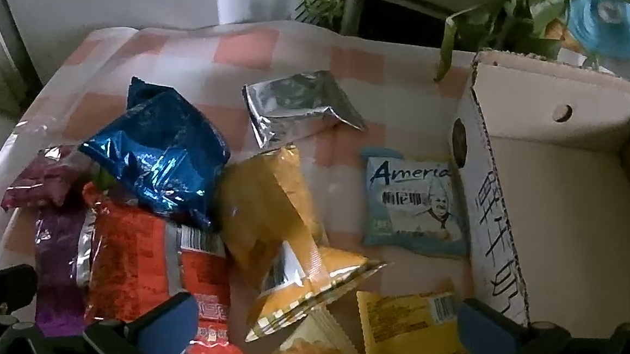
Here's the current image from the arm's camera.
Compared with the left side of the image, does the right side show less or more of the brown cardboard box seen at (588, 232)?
more
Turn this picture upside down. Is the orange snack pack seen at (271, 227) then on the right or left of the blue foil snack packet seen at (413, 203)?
right
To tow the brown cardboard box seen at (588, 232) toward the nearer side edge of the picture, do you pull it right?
yes
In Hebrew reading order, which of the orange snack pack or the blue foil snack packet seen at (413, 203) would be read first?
the blue foil snack packet
